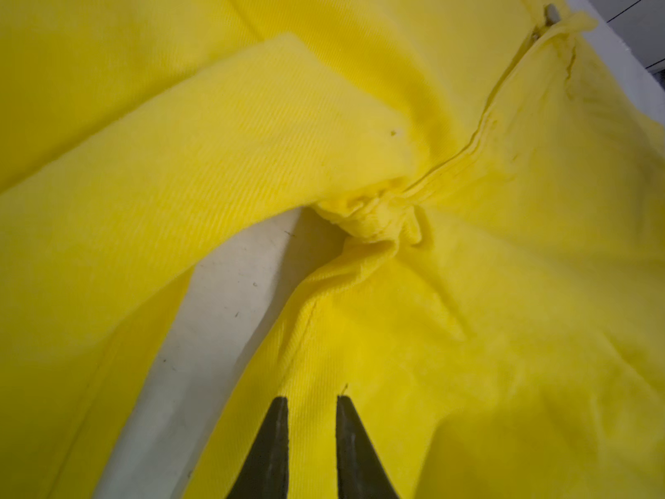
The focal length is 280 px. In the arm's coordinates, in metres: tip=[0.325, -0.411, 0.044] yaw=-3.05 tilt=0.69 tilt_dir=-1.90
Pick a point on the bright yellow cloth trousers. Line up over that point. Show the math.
Bright yellow cloth trousers: pixel (104, 132)
Spot straight below the gripper: (276, 389)
Offset right in the image ≈ -0.066 m
Offset up in the image ≈ 0.088 m
Image right, in the arm's axes = (cos(yaw), sin(yaw)) = (cos(-3.05), sin(-3.05)) = (-0.996, -0.091)
Image up, in the arm's axes = (-sin(yaw), cos(yaw)) = (0.091, -0.996)
Move = offset right × image right + offset up × image up = -0.066 × (-0.996, -0.091) + 0.088 × (0.091, -0.996) = (0.074, -0.082) m
New position = tip + move = (0.325, -0.411) + (0.074, -0.082) = (0.399, -0.493) m
Length of the move = √(0.074² + (-0.082)²) = 0.110 m
Already lined up (within 0.02 m)? 0.110 ≥ 0.02, so no
